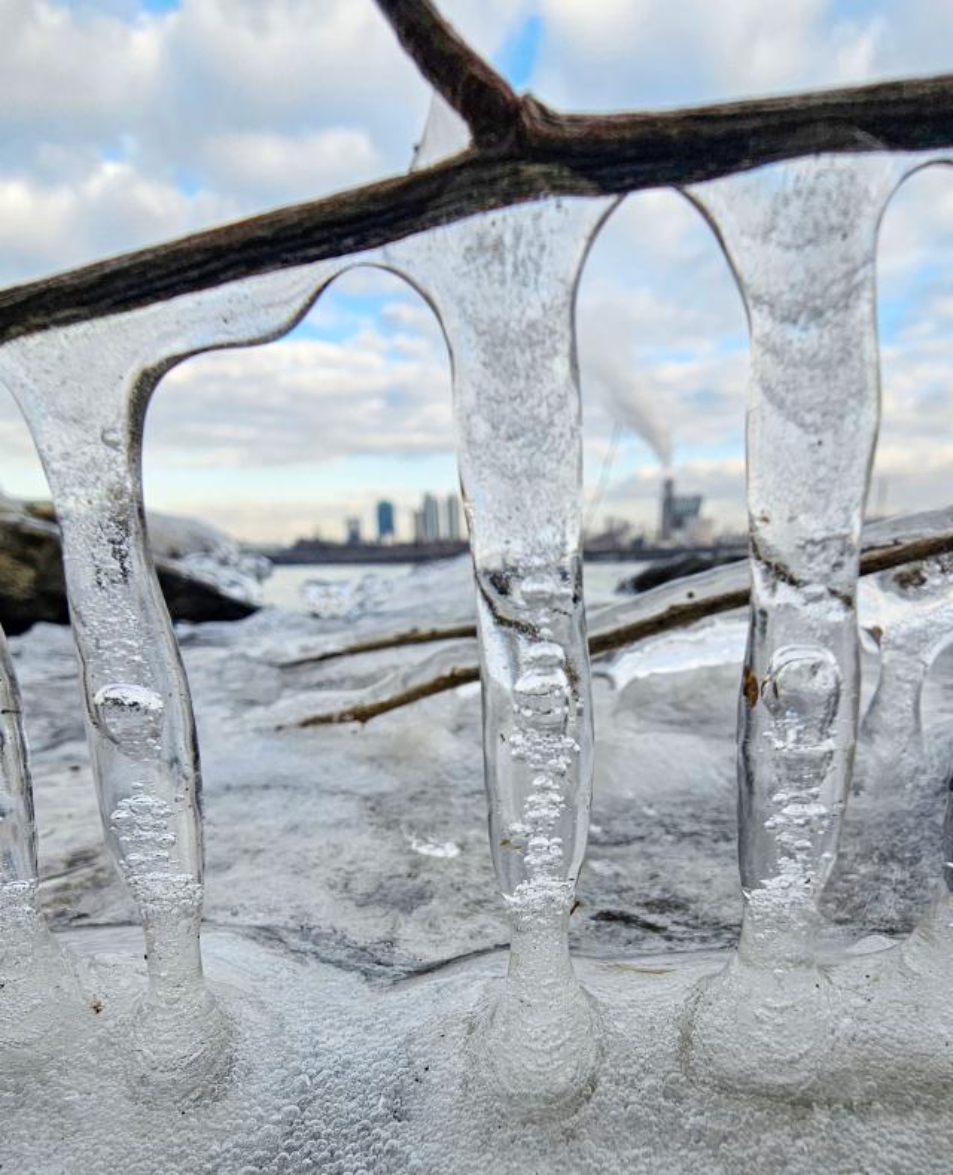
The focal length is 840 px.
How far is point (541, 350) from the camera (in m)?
0.148
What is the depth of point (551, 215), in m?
0.144
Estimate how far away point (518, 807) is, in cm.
16.6
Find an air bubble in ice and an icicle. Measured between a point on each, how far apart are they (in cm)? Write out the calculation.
Air bubble in ice: pixel (801, 694), depth ≈ 15.5 cm
Icicle: pixel (524, 599), depth ≈ 15.8 cm
Gap across the image ≈ 5.4 cm
Depth gap = 15.8 − 15.5 = 0.3 cm
Straight-line distance = √(gap across the image² + depth gap²) = √(5.4² + 0.3²) = 5.4 cm
